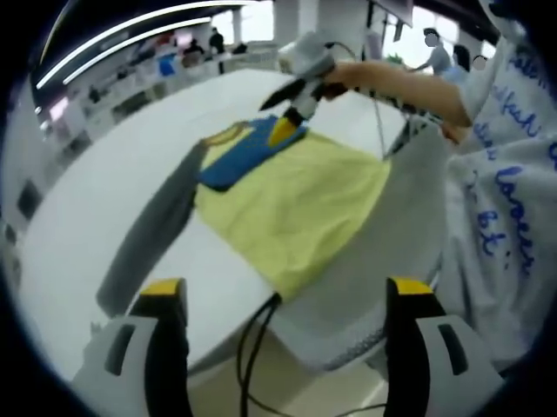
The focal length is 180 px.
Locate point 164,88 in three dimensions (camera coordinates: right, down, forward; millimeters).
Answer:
(-1562, -1497, 1649)

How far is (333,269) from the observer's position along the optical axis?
244mm

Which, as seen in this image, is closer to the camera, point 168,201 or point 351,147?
point 168,201

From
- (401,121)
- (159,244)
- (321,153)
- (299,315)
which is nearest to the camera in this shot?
(299,315)

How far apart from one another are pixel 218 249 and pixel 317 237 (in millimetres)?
153

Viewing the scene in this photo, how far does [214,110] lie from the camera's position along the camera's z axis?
588 mm

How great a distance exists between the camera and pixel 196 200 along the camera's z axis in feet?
1.04

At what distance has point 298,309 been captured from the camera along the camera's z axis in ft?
0.68

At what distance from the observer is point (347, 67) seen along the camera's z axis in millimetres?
233

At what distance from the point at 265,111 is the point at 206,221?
0.44m

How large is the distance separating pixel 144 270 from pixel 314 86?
0.40 metres

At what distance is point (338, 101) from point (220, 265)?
720 millimetres

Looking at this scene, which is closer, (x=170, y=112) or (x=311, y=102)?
(x=311, y=102)

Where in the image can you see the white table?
(104, 175)

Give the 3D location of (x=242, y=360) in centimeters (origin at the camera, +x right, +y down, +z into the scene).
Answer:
(-5.4, 19.8, 16.8)

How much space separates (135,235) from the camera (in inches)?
10.53

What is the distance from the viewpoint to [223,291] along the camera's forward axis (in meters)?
0.23

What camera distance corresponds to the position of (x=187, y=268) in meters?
0.24

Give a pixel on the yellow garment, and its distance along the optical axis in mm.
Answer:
[296, 204], 319 mm
